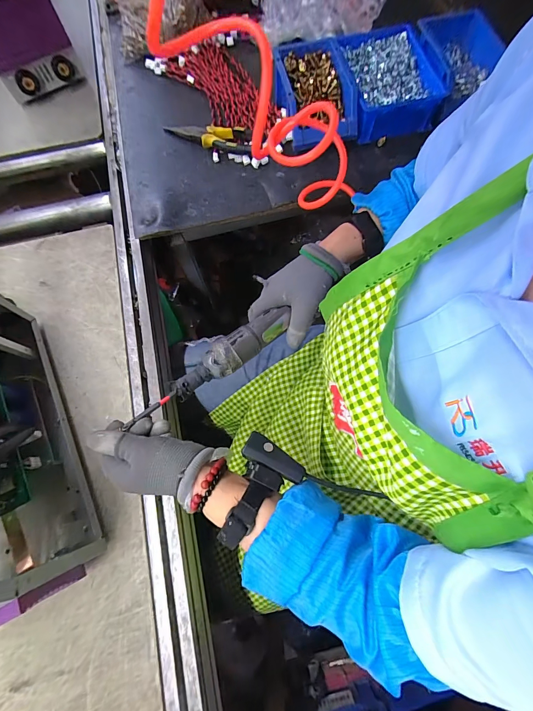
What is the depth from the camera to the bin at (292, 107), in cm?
57.1
